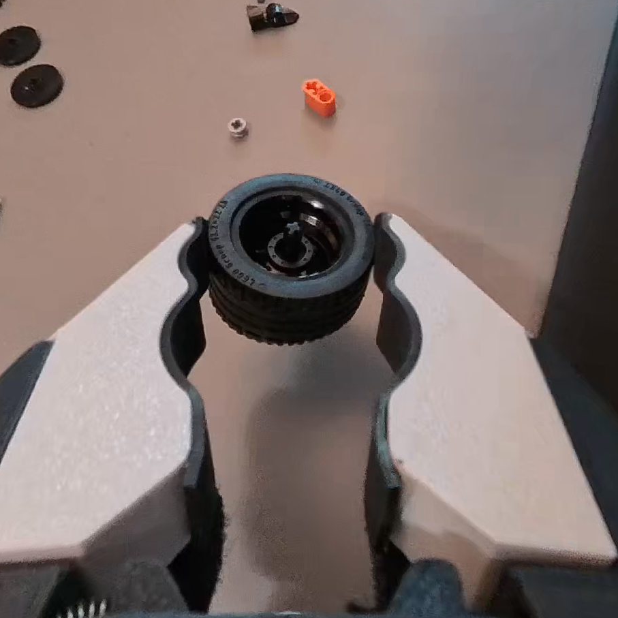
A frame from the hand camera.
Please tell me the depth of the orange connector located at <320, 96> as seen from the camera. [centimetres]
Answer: I'd estimate 21.3 centimetres.
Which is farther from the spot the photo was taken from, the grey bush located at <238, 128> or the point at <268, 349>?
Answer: The grey bush located at <238, 128> is farther.
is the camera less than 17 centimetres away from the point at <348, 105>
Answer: no
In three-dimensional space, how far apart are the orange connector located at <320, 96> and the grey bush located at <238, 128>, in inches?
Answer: ~1.4 inches
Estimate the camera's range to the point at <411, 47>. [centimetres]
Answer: Estimated at 22.6 centimetres.
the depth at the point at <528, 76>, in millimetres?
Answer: Around 214 millimetres.
